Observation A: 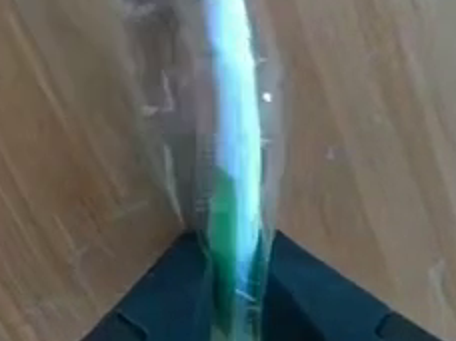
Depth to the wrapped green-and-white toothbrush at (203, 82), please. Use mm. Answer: approx. 91 millimeters
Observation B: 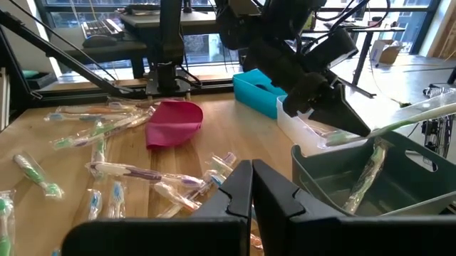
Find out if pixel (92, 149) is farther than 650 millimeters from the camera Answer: nope
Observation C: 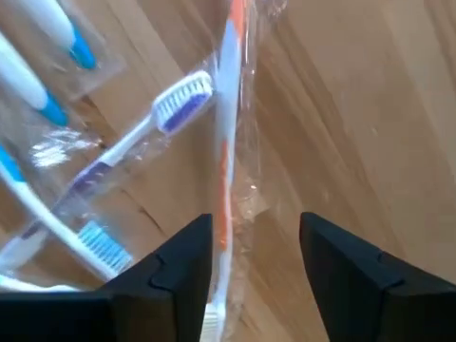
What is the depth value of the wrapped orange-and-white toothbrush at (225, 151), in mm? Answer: approx. 150 millimeters
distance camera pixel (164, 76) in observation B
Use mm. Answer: approx. 650 millimeters
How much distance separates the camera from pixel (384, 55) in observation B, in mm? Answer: approx. 3790 millimeters
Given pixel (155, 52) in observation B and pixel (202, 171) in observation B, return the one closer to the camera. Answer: pixel (202, 171) in observation B
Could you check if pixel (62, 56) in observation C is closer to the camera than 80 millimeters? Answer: nope
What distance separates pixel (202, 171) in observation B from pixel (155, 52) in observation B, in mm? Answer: approx. 370 millimeters
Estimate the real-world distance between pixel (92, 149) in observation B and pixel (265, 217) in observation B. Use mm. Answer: approx. 460 millimeters
